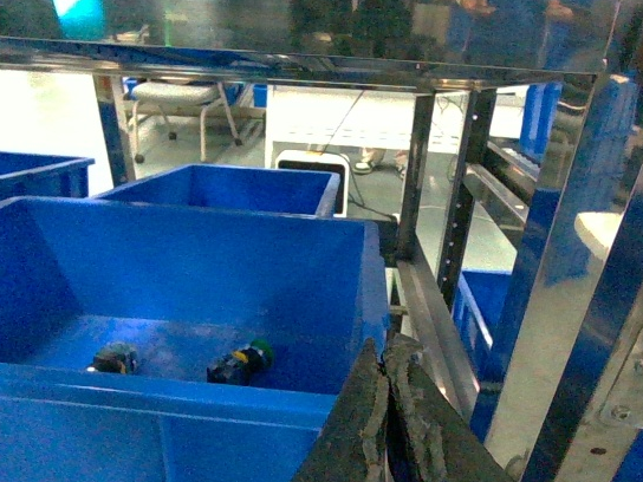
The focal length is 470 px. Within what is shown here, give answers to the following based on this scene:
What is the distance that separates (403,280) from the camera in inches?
37.36

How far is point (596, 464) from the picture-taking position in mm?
392

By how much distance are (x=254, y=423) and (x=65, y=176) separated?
96.9cm

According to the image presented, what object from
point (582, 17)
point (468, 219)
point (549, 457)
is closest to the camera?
point (582, 17)

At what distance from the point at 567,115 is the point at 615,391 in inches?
9.12

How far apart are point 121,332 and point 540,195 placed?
1.885 feet

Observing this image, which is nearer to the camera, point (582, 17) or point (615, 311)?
point (582, 17)

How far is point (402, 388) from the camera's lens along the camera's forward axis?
0.080m

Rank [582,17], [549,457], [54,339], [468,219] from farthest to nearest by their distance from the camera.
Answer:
1. [468,219]
2. [54,339]
3. [549,457]
4. [582,17]

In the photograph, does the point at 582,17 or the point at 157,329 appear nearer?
the point at 582,17

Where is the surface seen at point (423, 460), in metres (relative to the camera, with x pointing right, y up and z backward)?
(0.015, -0.032, -0.067)

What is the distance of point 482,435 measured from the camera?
0.345 m

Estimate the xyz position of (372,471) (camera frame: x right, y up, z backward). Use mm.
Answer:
(7, -31, -63)

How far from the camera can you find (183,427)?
0.947ft

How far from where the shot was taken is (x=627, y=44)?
0.684ft

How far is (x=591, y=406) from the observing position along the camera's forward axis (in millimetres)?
359

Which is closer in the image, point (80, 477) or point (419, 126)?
point (80, 477)

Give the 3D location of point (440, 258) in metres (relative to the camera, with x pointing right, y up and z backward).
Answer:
(0.274, -0.040, -1.082)

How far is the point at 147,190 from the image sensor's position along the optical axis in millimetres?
885

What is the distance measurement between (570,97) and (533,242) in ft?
0.271

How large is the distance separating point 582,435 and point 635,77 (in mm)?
294

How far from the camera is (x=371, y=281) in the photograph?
438 millimetres
